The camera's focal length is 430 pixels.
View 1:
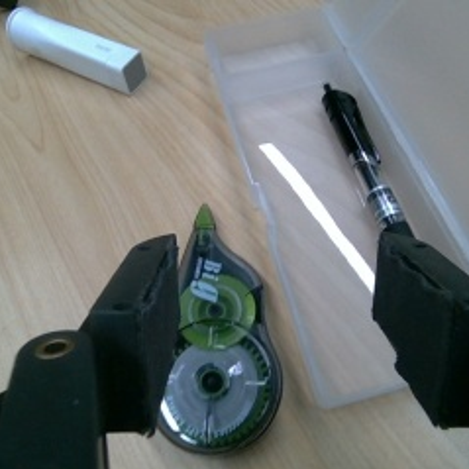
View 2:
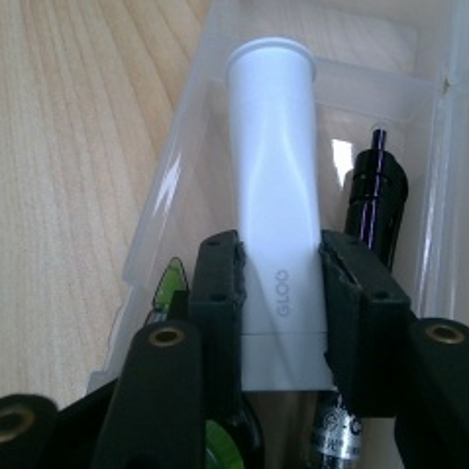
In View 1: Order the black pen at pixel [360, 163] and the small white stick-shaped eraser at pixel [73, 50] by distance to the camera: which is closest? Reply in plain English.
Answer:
the black pen
